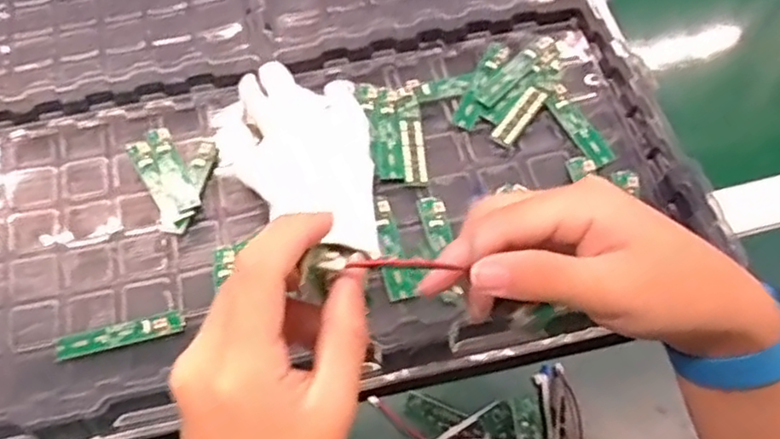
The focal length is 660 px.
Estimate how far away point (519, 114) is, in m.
0.504
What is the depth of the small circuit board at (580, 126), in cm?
50.4
